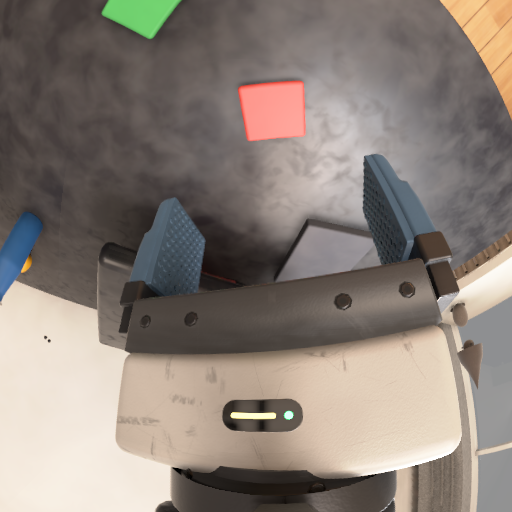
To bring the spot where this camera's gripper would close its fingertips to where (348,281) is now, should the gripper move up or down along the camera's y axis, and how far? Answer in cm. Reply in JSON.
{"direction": "down", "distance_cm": 3.5}

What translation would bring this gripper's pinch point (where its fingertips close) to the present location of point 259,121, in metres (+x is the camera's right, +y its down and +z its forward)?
(-0.006, -0.100, 0.089)

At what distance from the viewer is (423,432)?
3.6 centimetres

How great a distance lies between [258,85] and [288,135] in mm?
60

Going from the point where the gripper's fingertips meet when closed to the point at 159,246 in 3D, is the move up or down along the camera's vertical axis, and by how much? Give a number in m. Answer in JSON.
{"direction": "down", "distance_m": 0.024}

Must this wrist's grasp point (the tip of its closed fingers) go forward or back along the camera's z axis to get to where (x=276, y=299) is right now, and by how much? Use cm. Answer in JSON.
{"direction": "back", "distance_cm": 6.1}

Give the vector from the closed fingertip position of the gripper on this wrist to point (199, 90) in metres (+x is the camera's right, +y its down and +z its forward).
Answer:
(-0.062, -0.126, 0.067)

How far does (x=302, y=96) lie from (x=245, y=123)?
0.199ft

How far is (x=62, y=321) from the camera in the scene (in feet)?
1.968

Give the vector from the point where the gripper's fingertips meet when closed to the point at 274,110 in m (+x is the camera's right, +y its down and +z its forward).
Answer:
(0.008, -0.107, 0.079)

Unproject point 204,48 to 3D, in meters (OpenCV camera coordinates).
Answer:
(-0.044, -0.178, 0.161)

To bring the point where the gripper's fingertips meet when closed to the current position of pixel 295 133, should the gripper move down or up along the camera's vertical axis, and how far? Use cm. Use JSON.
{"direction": "up", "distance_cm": 9.3}

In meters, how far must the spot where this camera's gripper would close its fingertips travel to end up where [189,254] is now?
0.052

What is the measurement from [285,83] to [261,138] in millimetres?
63

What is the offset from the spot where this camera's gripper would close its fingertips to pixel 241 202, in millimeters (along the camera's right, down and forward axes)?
(-28, -40, 187)

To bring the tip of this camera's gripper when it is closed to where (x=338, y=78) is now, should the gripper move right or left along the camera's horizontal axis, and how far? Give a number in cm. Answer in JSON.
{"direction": "right", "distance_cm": 6.7}

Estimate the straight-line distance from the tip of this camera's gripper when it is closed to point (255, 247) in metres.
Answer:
0.264

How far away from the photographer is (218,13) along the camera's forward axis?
13.5 centimetres

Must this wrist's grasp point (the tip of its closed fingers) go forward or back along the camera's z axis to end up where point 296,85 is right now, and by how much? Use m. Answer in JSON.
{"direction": "forward", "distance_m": 0.057}

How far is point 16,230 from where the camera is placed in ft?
0.909
